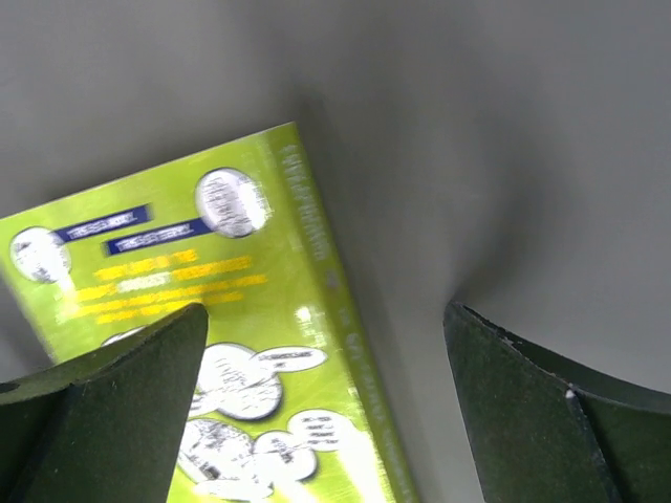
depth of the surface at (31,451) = 2.4 in
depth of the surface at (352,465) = 6.5 in
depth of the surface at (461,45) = 4.5 in
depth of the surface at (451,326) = 5.6 in
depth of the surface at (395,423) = 7.1 in
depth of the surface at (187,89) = 5.7 in
